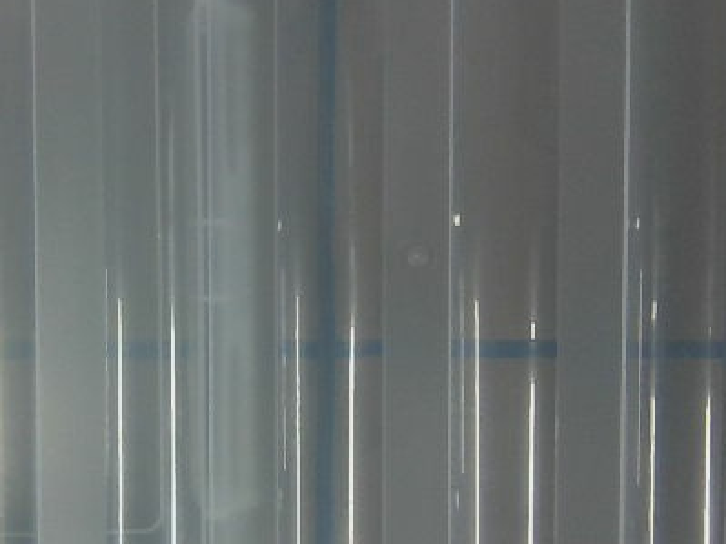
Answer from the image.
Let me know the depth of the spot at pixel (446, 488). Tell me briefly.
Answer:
491mm.
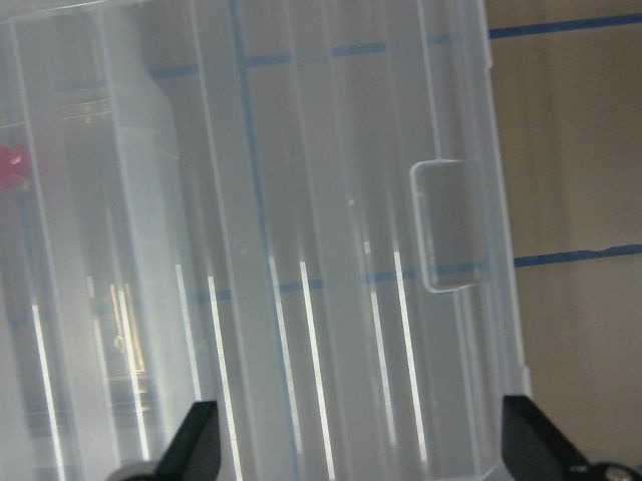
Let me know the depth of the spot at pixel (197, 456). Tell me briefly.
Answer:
121mm.
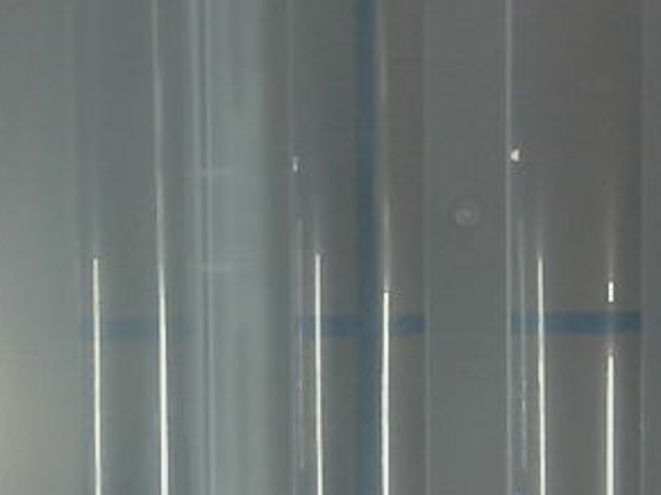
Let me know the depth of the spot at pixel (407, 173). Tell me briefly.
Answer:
477mm.
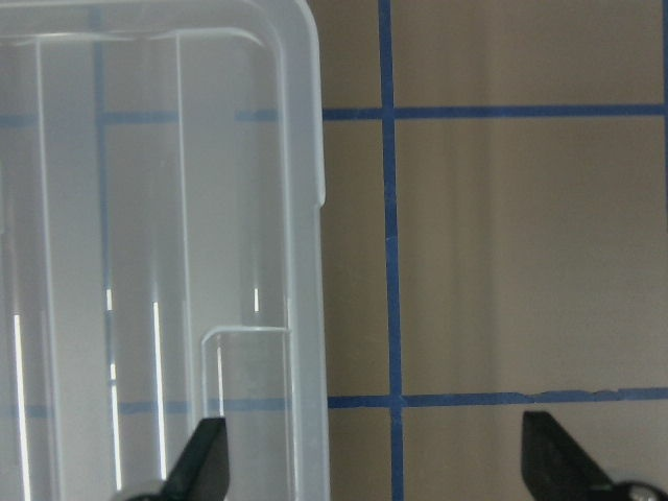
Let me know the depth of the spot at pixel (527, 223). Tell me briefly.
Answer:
399mm.
